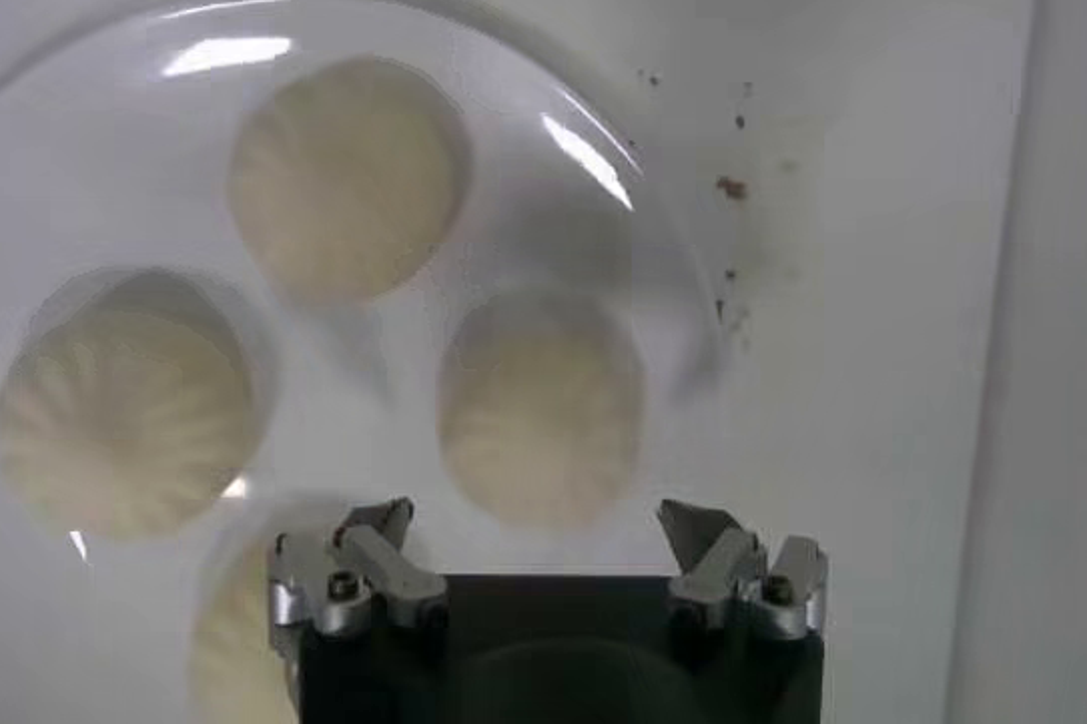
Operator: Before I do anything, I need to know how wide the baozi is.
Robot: 3.4 inches
